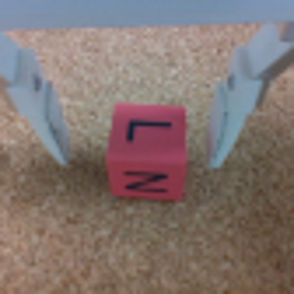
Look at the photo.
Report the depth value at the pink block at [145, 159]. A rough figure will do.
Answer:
16 cm
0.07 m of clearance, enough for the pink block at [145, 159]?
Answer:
Yep
